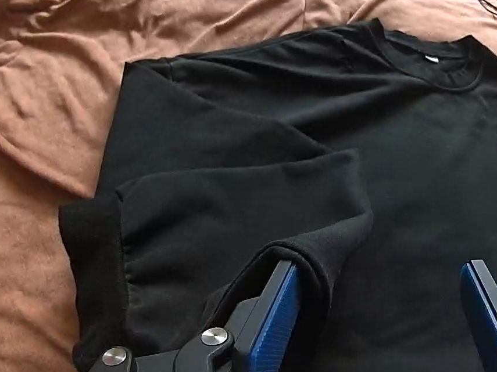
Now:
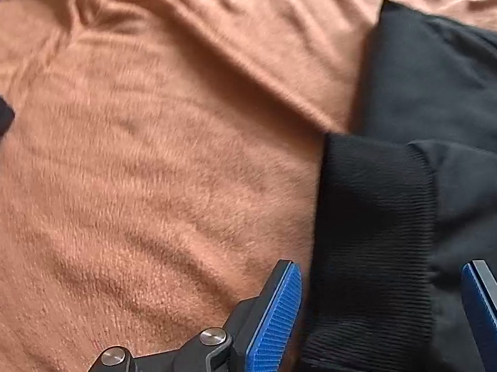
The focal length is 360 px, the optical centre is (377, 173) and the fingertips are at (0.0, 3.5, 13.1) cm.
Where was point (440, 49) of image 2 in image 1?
[171, 89]
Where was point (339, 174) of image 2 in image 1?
[69, 229]
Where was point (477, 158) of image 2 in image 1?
[168, 179]
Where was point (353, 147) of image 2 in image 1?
[75, 206]
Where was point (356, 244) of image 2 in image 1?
[83, 278]
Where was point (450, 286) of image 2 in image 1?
[155, 282]
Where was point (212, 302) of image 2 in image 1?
[40, 339]
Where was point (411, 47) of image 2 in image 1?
[141, 99]
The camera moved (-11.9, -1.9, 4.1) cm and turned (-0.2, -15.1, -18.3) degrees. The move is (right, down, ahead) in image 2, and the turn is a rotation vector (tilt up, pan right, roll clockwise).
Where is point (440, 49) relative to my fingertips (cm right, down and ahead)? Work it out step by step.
Same point in image 1: (171, 89)
Lens distortion: too large to triangulate
Estimated depth ≈ 25.9 cm
Right of the camera ≈ 4.8 cm
Down from the camera ≈ -9.5 cm
Offset = (right, down, depth) - fingertips = (4.8, -9.5, 25.9) - (0.0, 3.5, 13.1) = (4.8, -13.0, 12.8) cm
Between the fingers? no
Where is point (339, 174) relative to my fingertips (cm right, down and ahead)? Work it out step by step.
Same point in image 1: (69, 229)
Lens distortion: too large to triangulate
Estimated depth ≈ 15.2 cm
Right of the camera = (x - centre x) * depth / focal length = (339 - 377) * 15.2 / 360 = -1.6 cm
Down from the camera = (y - centre y) * depth / focal length = (174 - 173) * 15.2 / 360 = 0.0 cm
Offset = (right, down, depth) - fingertips = (-1.6, 0.0, 15.2) - (0.0, 3.5, 13.1) = (-1.6, -3.5, 2.1) cm
Between the fingers? no
